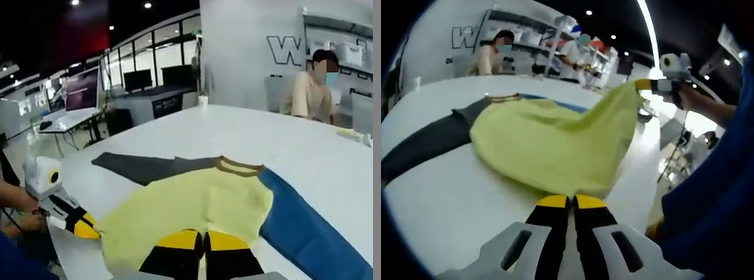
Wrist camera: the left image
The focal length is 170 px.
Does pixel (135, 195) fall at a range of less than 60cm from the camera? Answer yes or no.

yes

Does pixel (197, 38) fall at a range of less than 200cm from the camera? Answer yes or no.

no

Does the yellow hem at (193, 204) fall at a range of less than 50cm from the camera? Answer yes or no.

yes

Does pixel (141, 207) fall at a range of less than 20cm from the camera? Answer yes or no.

no

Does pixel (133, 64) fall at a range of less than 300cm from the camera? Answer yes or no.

no

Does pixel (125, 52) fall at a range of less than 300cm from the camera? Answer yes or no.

no

